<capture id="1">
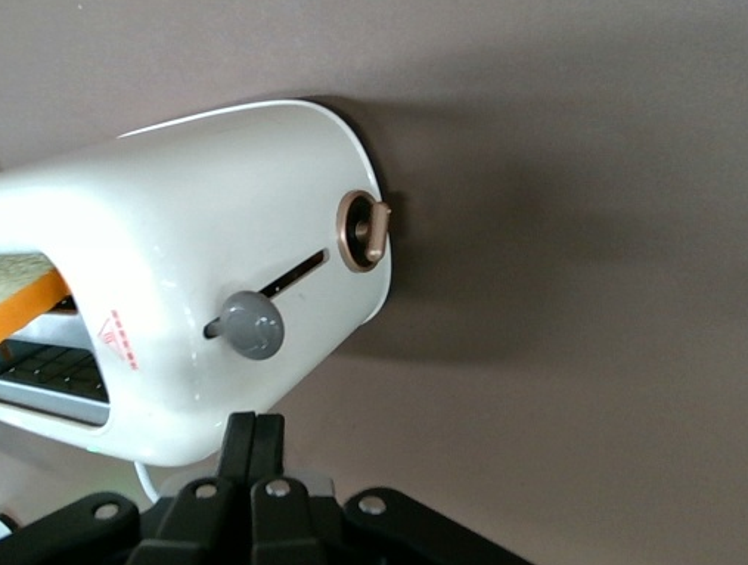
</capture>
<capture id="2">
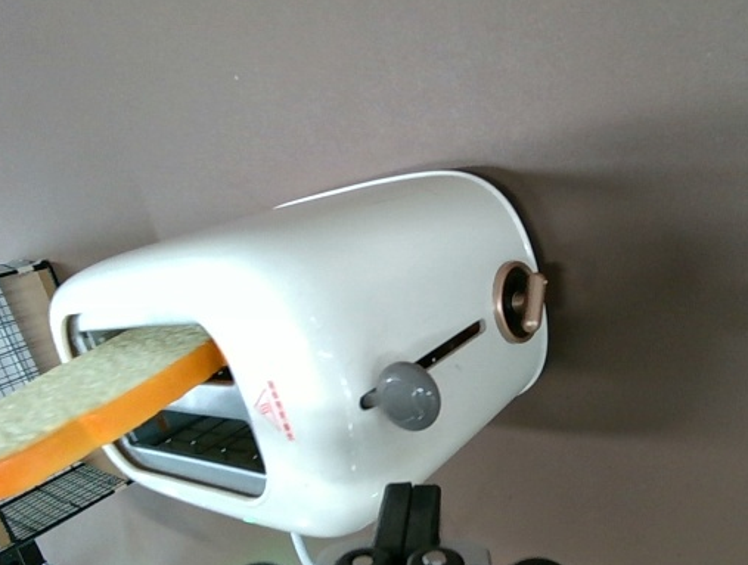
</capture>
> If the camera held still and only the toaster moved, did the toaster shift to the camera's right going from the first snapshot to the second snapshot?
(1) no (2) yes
(2)
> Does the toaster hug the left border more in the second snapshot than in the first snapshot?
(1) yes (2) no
(2)
